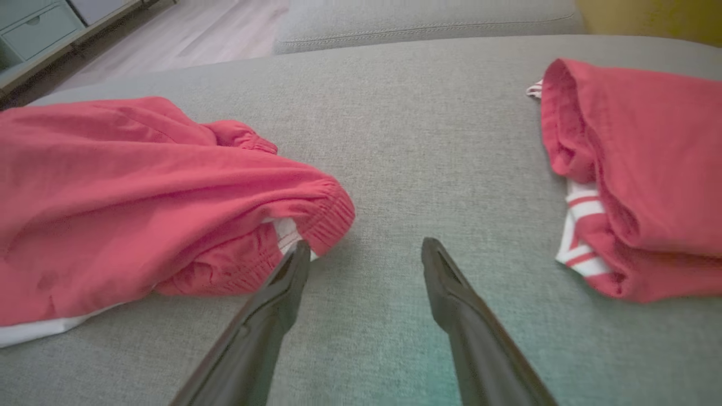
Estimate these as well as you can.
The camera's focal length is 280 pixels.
> Give me the depth of pixel 205,166. (in centimeters)
14.1
> Give the depth of pixel 647,217 relative to the camera. (in centimeters)
11.6
> Could you check which is nearer to the camera, pixel 397,338 or pixel 332,101?
pixel 397,338
